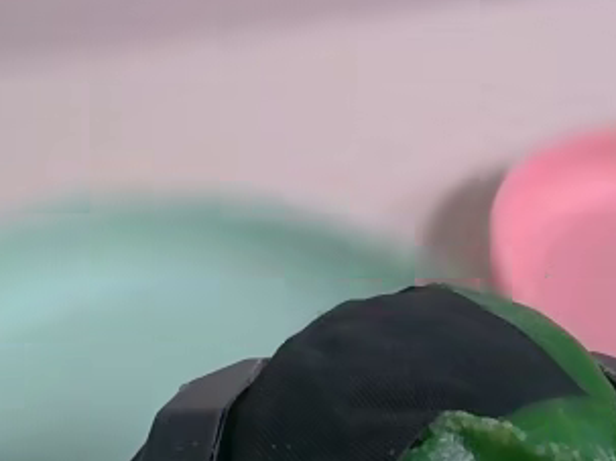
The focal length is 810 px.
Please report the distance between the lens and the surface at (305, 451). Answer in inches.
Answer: 2.7 in
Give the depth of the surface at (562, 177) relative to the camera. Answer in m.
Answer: 0.293 m
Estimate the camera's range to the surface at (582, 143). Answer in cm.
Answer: 29.9 cm
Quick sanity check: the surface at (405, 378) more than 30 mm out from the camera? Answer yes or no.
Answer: yes
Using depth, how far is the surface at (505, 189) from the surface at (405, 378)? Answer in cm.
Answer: 21.1 cm
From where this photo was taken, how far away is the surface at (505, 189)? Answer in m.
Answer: 0.272 m
